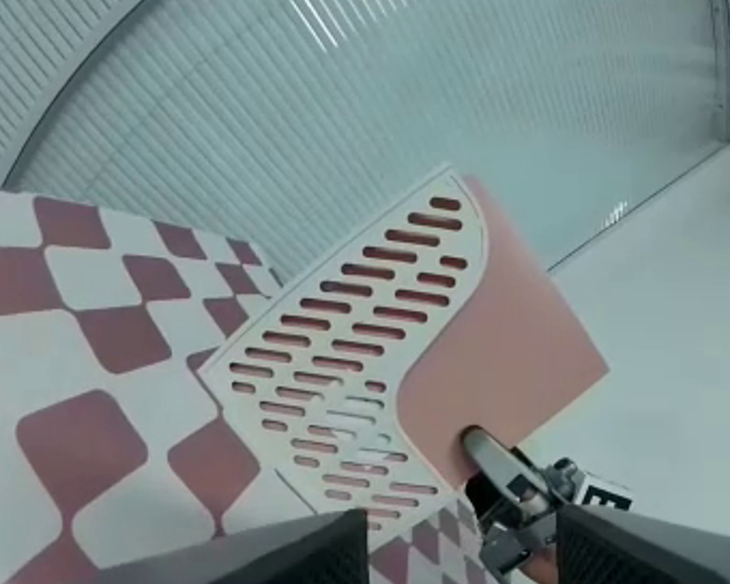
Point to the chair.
no chair in this image
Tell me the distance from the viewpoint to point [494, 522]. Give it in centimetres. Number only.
25.8
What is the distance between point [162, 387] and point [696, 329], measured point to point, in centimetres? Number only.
124.0
